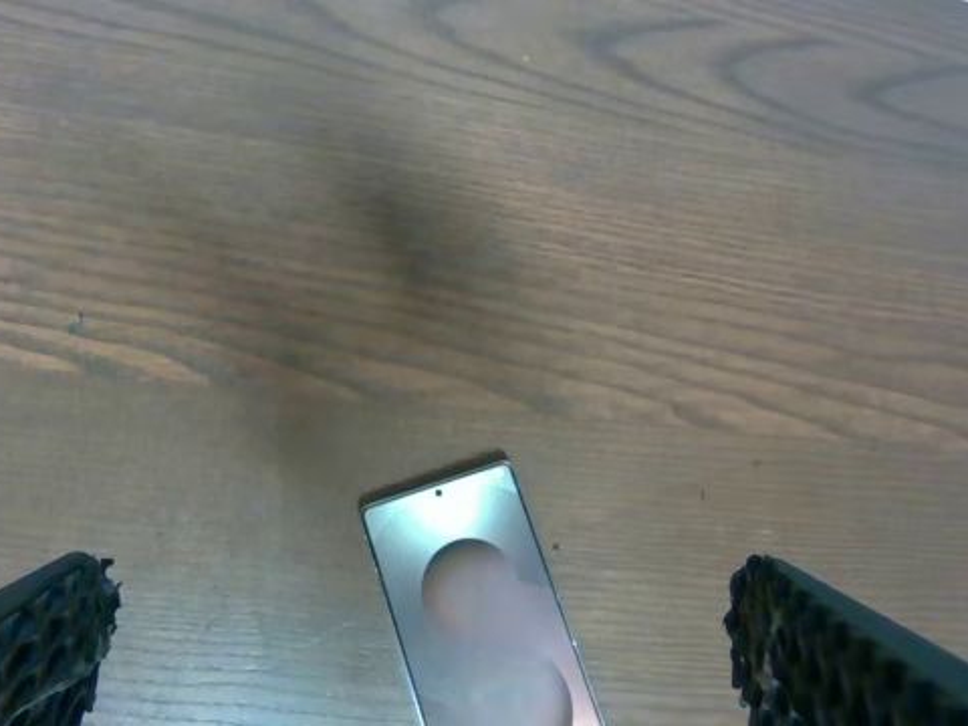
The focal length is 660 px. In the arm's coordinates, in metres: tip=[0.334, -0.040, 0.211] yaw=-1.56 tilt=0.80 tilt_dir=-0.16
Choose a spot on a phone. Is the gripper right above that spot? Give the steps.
Phone: at (478, 618)
Going straight down, the gripper lands at: (343, 590)
Offset right in the picture ≈ 0.061 m
Offset up in the picture ≈ -0.012 m
Picture right, in the arm's axes = (cos(yaw), sin(yaw)) = (cos(-1.56), sin(-1.56)) = (0.011, -1.000)
Picture up, in the arm's axes = (-sin(yaw), cos(yaw)) = (1.000, 0.011)
Move = offset right × picture right + offset up × picture up = 0.061 × (0.011, -1.000) + (-0.012) × (1.000, 0.011) = (-0.011, -0.061) m
New position = tip + move = (0.334, -0.040) + (-0.011, -0.061) = (0.323, -0.101) m
Length of the move = √((-0.011)² + (-0.061)²) = 0.062 m
Lined up (within 0.02 m)? 0.062 ≥ 0.02, so no
